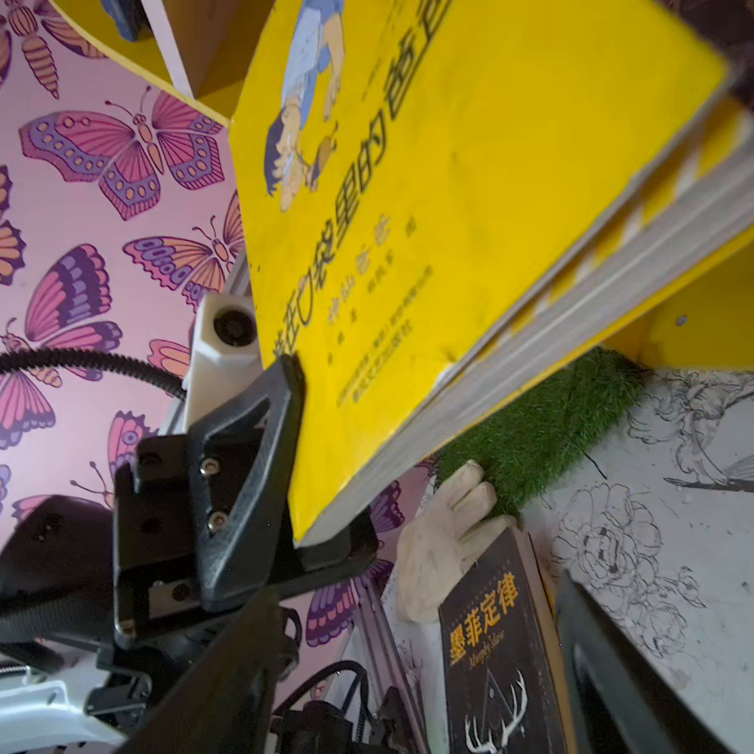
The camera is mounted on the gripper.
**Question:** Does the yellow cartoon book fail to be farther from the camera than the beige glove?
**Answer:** Yes

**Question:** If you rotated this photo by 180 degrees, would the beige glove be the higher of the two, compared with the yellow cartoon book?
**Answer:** Yes

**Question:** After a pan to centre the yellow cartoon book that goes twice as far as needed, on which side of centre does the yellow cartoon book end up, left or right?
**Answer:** Left

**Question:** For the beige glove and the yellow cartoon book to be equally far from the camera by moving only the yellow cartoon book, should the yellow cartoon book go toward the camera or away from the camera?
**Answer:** Away from the camera

